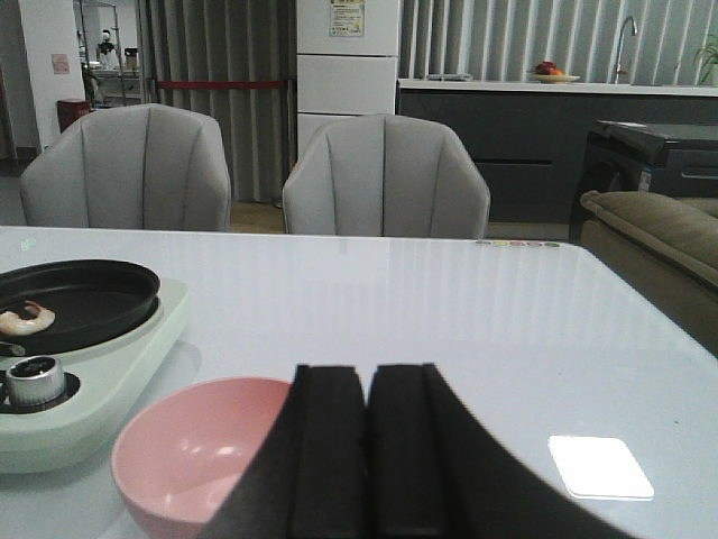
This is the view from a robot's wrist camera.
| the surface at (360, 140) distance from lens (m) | 1.35 |
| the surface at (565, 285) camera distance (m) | 0.75 |
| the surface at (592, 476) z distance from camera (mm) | 402 |
